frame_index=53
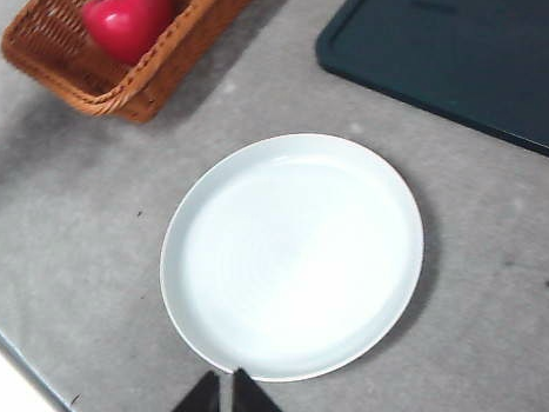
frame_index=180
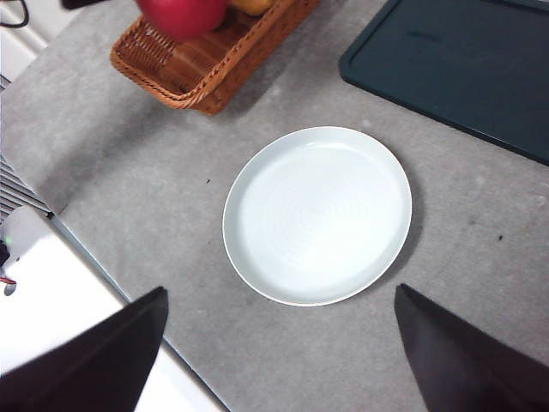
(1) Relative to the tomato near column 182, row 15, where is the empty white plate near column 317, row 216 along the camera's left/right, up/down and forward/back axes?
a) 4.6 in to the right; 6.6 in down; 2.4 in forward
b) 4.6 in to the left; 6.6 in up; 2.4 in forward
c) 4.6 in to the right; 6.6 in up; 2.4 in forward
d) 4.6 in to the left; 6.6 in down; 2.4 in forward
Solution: a
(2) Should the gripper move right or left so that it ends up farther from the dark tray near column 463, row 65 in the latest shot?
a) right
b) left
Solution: b
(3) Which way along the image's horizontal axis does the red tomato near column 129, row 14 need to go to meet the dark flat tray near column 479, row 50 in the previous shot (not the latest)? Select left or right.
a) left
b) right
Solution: b
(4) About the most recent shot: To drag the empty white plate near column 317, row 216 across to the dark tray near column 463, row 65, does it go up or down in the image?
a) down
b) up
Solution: b
